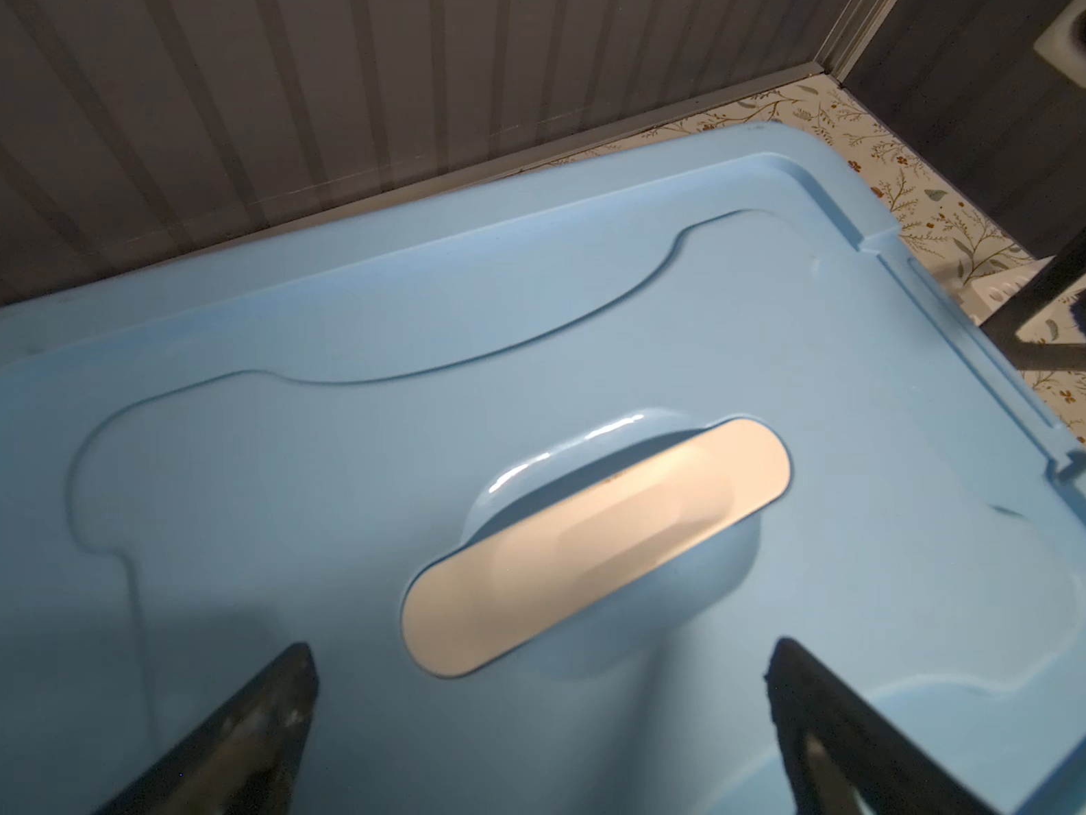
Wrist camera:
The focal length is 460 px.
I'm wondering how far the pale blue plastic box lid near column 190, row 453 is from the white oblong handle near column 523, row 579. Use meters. 0.091 m
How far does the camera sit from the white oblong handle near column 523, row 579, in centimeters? 11.7 cm
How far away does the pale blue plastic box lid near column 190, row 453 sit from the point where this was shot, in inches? 4.7 in
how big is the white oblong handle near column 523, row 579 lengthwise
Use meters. 0.117 m
